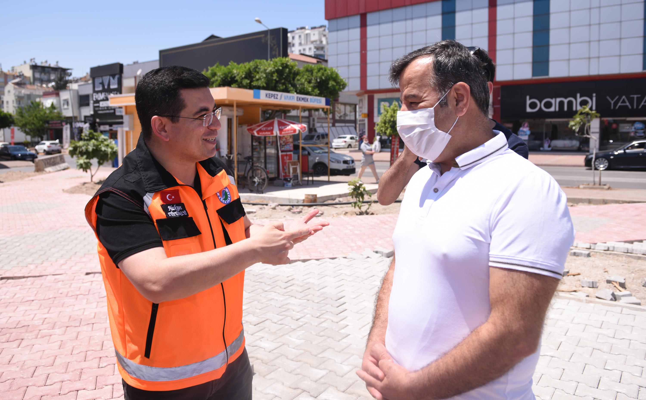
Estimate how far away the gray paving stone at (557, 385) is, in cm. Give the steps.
Edges: (533, 381), (576, 385)
True size ≈ 33.2 cm
Apparent size = √((576 - 533)² + (385 - 381)²) = 43 px
Focal length ≈ 460 px
Depth = focal length × true size / apparent size = 460 × 33.2 / 43 = 355.2 cm
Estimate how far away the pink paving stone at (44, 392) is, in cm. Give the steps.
Edges: (25, 392), (60, 392)
True size ≈ 27.1 cm
Apparent size = 60 - 25 = 35 px
Depth = focal length × true size / apparent size = 460 × 27.1 / 35 = 356.2 cm
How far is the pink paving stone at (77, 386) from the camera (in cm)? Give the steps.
Edges: (58, 388), (100, 388)
True size ≈ 32.9 cm
Apparent size = 100 - 58 = 42 px
Depth = focal length × true size / apparent size = 460 × 32.9 / 42 = 360.3 cm
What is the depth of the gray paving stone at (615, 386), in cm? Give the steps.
Edges: (593, 387), (644, 387)
True size ≈ 38.2 cm
Apparent size = 644 - 593 = 51 px
Depth = focal length × true size / apparent size = 460 × 38.2 / 51 = 344.5 cm
